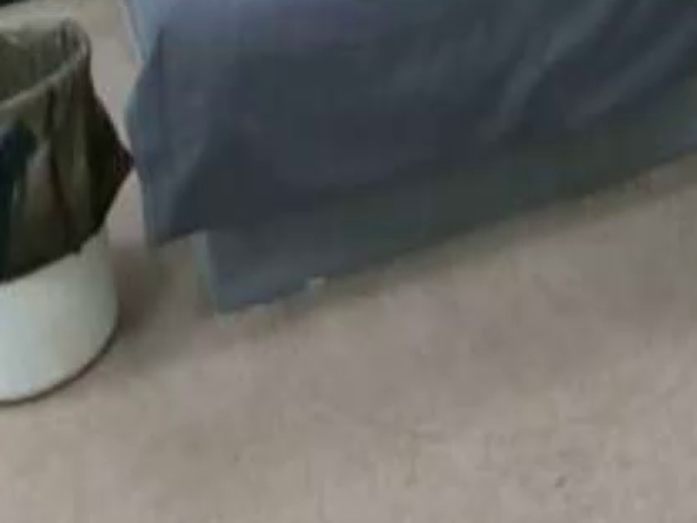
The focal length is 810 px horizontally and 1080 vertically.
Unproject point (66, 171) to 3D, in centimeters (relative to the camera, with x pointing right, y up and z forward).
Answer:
(-28.7, 6.9, 80.9)

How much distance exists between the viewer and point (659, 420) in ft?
2.390

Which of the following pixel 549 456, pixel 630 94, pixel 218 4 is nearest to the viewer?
pixel 549 456

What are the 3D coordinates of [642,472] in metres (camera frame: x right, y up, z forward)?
(0.241, -0.129, 0.686)

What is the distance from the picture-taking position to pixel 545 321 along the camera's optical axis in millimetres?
845

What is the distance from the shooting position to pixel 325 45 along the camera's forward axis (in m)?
0.821

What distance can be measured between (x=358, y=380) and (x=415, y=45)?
0.878ft

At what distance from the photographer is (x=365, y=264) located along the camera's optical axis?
965 millimetres

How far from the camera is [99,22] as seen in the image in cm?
185.7

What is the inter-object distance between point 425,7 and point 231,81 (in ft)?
0.697

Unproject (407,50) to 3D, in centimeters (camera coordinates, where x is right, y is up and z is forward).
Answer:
(6.1, 16.7, 85.0)

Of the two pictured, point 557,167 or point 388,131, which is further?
point 557,167

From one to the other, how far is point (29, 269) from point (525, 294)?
1.696ft

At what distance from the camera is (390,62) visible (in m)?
0.847

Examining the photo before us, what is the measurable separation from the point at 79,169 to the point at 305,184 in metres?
0.233

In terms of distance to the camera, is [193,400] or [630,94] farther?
[630,94]

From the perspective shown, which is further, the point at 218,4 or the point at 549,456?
the point at 218,4

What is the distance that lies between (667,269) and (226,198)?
475 mm

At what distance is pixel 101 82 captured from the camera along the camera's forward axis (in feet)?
5.129

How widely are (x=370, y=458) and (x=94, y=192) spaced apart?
0.357 metres

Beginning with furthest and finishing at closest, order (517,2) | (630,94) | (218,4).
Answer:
(630,94), (517,2), (218,4)

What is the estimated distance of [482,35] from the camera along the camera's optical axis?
2.858ft

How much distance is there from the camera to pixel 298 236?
36.51 inches
